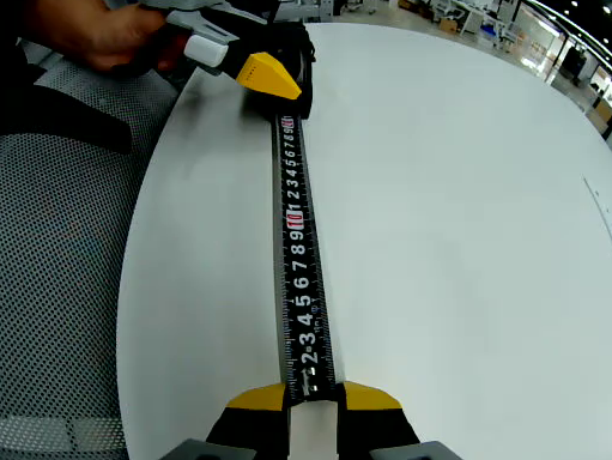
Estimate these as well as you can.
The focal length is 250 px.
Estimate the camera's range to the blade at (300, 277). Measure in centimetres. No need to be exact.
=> 13 cm
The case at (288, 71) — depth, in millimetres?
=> 187 mm
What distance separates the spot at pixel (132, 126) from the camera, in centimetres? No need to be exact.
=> 22 cm
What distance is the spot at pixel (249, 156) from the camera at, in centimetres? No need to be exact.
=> 19 cm
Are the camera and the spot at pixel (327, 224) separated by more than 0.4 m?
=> no
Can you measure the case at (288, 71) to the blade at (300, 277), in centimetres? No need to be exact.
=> 17 cm
